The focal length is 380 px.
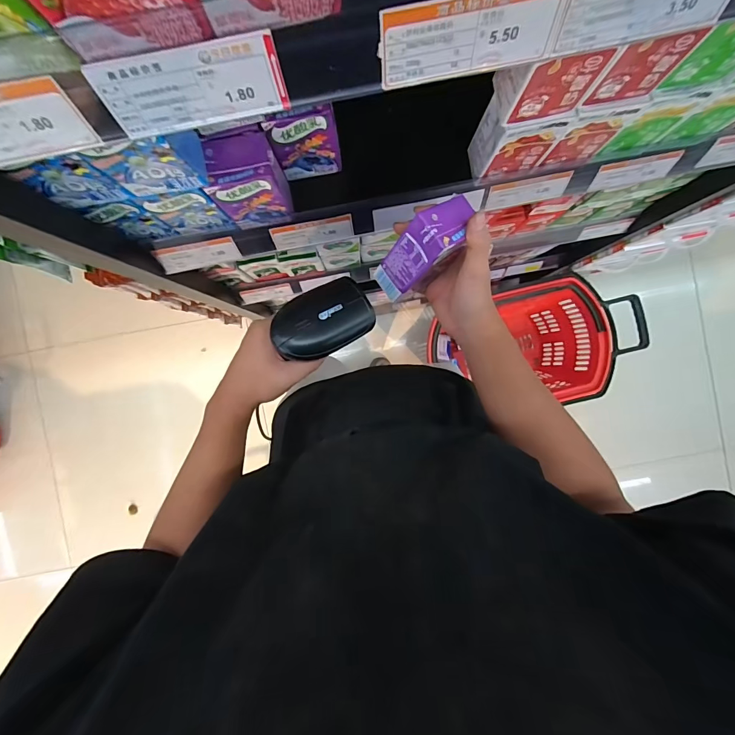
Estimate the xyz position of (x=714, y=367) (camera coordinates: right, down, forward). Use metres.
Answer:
(1.295, -0.001, 1.435)

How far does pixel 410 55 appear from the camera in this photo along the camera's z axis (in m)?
0.206

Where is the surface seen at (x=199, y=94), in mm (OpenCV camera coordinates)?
(-91, -147, 207)

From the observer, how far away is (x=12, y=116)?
203mm

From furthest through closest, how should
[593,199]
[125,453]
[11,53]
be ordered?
[125,453] > [593,199] > [11,53]

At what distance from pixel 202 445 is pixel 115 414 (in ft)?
4.952

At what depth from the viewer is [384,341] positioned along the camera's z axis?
1.446 meters

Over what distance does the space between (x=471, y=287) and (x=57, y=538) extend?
6.204 ft

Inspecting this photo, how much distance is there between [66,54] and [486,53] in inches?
8.39

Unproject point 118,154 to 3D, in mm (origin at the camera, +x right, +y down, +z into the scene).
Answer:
(-180, -154, 278)

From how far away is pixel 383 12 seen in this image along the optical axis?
18.7cm

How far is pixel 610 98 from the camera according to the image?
324 millimetres

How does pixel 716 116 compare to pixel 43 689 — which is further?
pixel 716 116

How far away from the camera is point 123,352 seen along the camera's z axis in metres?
1.579

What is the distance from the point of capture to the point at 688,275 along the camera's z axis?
147.9 cm

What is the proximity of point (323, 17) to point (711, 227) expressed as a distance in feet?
2.931

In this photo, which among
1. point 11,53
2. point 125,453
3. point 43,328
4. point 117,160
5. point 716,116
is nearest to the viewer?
point 11,53

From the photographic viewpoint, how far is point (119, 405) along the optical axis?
5.249 ft

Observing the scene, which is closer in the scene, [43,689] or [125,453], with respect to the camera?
[43,689]

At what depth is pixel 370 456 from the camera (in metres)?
0.335

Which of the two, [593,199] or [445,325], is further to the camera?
[593,199]

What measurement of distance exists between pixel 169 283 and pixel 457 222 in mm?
384

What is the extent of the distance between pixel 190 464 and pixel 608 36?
17.68 inches
